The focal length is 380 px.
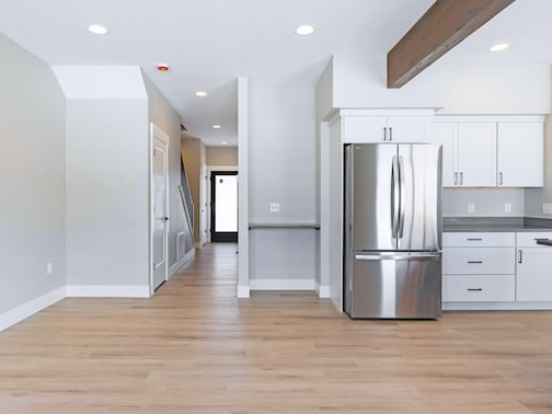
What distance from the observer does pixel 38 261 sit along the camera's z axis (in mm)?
3913

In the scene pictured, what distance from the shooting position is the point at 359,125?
155 inches

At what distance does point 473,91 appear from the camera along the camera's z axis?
14.2ft

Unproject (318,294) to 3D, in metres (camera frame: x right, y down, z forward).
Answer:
(0.51, 1.07, 4.75)

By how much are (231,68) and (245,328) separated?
2.76 metres

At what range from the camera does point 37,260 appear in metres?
3.89

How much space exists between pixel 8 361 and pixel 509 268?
15.1ft

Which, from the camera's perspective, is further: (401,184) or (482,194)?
(482,194)

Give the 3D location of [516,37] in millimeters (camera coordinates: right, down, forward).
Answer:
(2186, -1544, 3546)

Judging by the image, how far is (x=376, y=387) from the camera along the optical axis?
8.04 feet

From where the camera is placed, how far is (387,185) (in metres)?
3.73

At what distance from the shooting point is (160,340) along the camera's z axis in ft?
10.5

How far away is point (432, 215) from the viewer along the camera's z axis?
12.4ft

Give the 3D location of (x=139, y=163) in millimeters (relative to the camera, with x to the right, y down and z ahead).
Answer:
(-1641, -520, 4501)

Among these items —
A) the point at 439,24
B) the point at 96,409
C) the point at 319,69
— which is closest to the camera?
the point at 96,409

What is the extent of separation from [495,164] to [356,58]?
1997 mm

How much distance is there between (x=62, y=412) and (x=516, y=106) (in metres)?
4.97

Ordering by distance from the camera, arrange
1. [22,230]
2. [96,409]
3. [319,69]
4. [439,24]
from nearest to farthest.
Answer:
[96,409] < [439,24] < [22,230] < [319,69]

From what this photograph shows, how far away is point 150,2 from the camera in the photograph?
109 inches

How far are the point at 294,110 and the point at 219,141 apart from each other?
5.10 meters

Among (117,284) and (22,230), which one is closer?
(22,230)

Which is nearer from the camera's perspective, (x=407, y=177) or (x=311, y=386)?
(x=311, y=386)

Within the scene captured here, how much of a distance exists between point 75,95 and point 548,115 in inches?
212
